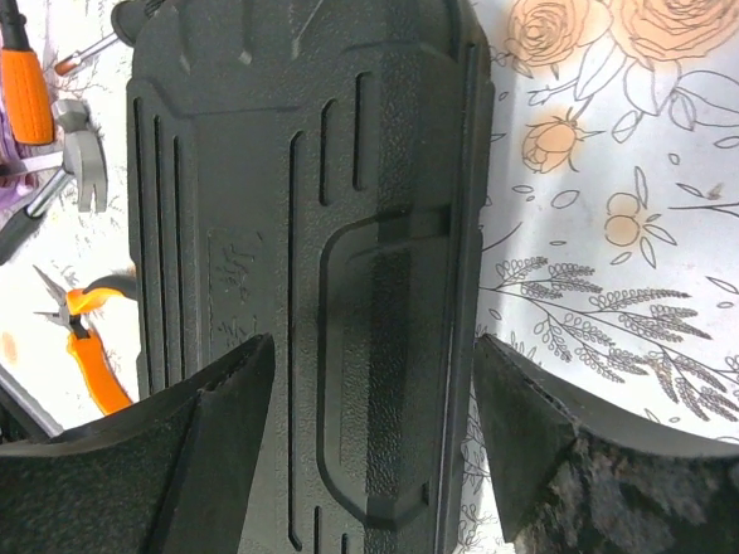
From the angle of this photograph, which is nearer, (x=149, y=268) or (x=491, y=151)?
(x=491, y=151)

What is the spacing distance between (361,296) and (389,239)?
0.018m

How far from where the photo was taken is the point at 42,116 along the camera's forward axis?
0.353 metres

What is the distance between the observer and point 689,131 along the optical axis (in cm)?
14.8

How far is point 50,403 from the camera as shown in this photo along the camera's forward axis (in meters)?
0.441

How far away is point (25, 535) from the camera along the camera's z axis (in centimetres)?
5.0

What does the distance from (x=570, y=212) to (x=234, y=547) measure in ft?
0.472

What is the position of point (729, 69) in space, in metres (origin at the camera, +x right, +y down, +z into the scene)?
(0.104, -0.060, 0.140)

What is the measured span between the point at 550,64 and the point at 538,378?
11.7 centimetres

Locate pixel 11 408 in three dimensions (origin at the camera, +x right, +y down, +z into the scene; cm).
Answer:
(-35.0, 12.9, 47.8)

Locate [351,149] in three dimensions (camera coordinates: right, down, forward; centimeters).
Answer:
(-0.5, -3.6, 14.1)

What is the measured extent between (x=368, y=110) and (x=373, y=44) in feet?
0.055

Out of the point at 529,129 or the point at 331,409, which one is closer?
the point at 331,409

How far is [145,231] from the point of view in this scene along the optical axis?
0.683 feet

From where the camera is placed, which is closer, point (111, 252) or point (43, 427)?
point (111, 252)

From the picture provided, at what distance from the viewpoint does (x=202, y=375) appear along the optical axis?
0.350 feet

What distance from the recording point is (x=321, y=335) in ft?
0.499

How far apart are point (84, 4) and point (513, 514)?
386 millimetres

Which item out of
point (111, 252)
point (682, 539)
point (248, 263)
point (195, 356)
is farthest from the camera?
point (111, 252)

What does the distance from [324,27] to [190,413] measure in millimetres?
110

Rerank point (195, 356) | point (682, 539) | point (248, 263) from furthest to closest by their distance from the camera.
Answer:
1. point (195, 356)
2. point (248, 263)
3. point (682, 539)

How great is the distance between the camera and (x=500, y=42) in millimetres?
176

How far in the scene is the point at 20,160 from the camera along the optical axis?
1.248ft
